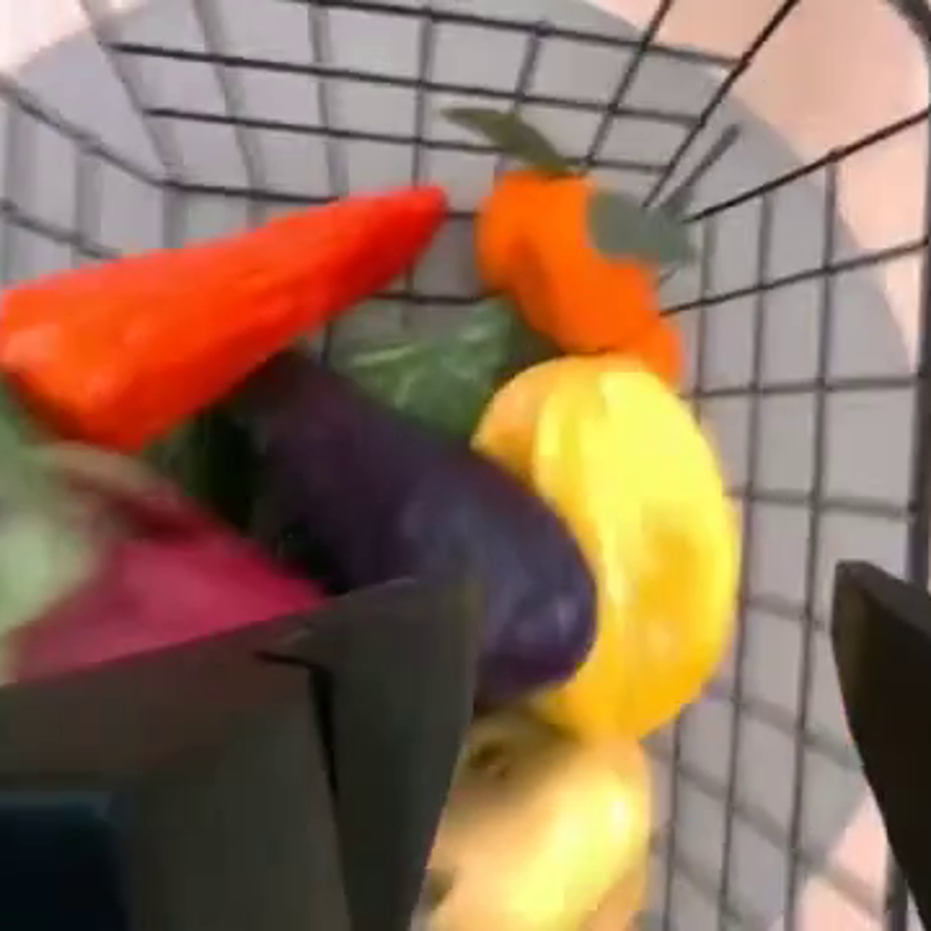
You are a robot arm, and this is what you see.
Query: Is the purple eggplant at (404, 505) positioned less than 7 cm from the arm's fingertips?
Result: No
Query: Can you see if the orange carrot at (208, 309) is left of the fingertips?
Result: Yes
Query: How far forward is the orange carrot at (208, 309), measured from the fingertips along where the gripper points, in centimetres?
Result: 10
